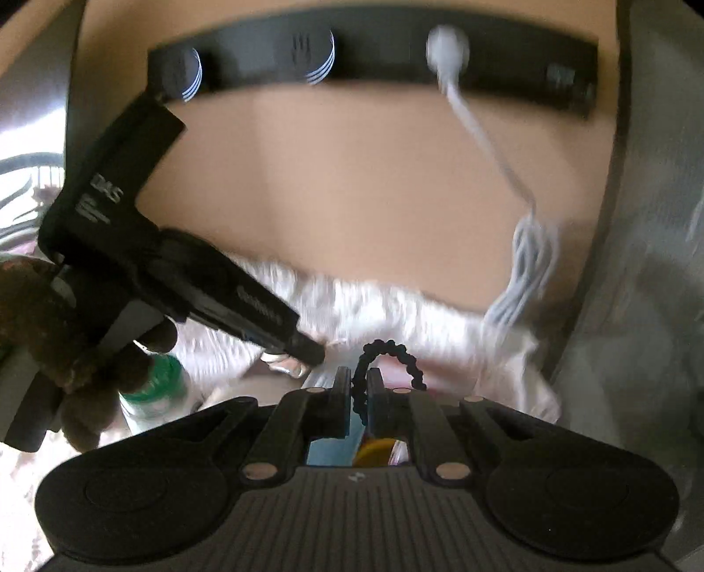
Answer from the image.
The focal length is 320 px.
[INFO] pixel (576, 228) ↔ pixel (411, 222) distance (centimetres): 16.8
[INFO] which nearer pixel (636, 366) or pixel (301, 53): pixel (636, 366)
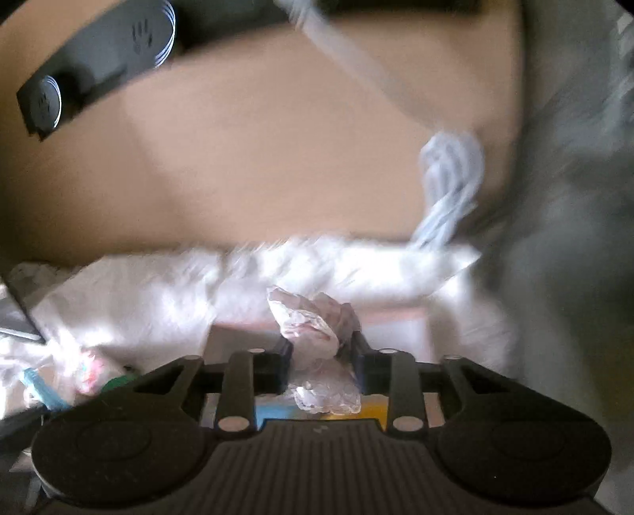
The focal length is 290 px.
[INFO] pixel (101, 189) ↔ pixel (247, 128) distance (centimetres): 20.5
